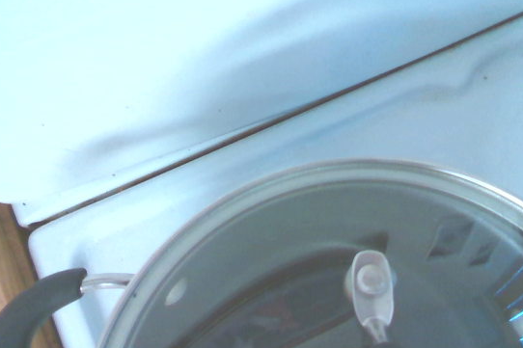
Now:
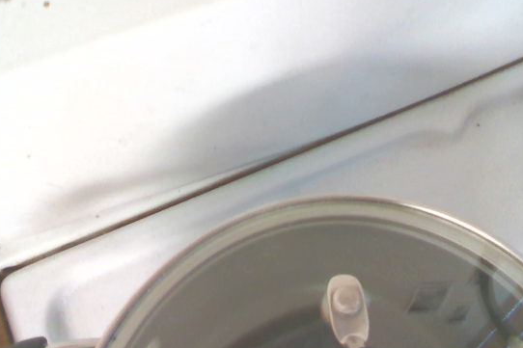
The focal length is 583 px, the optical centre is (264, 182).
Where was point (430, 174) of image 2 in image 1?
[435, 128]
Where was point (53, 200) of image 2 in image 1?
[70, 163]
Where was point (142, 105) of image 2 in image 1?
[146, 73]
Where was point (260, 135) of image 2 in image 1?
[263, 96]
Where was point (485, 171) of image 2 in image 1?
[490, 124]
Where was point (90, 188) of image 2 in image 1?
[103, 150]
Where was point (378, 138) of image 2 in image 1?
[384, 94]
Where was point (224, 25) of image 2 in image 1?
out of view
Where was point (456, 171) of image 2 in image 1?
[461, 125]
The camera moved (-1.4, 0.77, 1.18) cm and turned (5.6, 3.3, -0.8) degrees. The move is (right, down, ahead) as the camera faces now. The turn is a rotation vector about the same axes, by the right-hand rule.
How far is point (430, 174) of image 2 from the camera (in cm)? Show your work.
In image 1: (435, 128)
Lens distortion: small
With the camera's turn undone = (435, 128) rotated by (-5.6, -3.3, 0.8) degrees = (399, 188)
Disparity in x = 399 - 430 = -31 px
Pixels from centre = 399 - 264 = 135 px
Depth = (focal length * move right - pixels from centre * move ahead) / disparity = (583 * (-1.4) - 135 * 1.18) / (-31) = (-816.2 - 159.3) / (-31) = -975.5 / (-31) = 31.5 cm
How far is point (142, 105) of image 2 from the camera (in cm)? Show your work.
In image 1: (146, 73)
Lens distortion: small
With the camera's turn undone = (146, 73) rotated by (-5.6, -3.3, 0.8) degrees = (114, 128)
Disparity in x = 114 - 142 = -28 px
Pixels from centre = 114 - 264 = -150 px
Depth = (focal length * move right - pixels from centre * move ahead) / disparity = (583 * (-1.4) - (-150) * 1.18) / (-28) = (-816.2 - (-177)) / (-28) = -639.2 / (-28) = 22.8 cm
